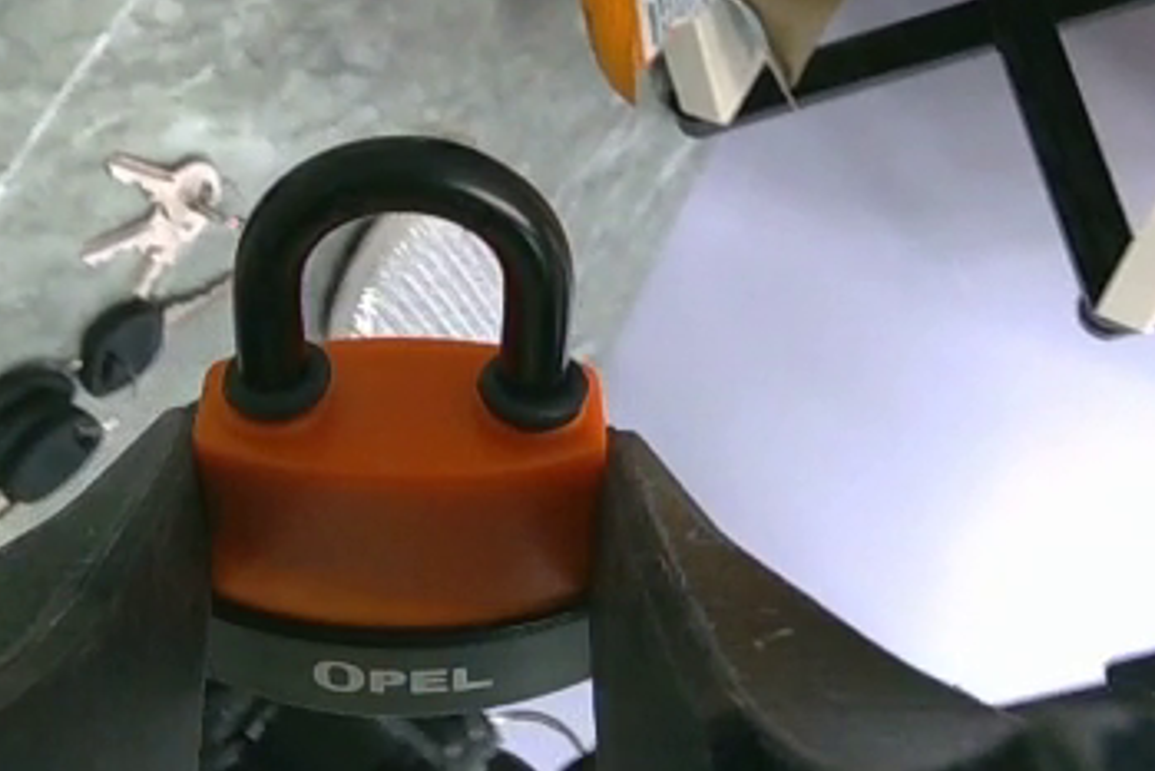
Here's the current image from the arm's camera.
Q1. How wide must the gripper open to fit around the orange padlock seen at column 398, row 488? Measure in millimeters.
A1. 41 millimeters.

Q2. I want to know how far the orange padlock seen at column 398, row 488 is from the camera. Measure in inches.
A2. 4.9 inches.

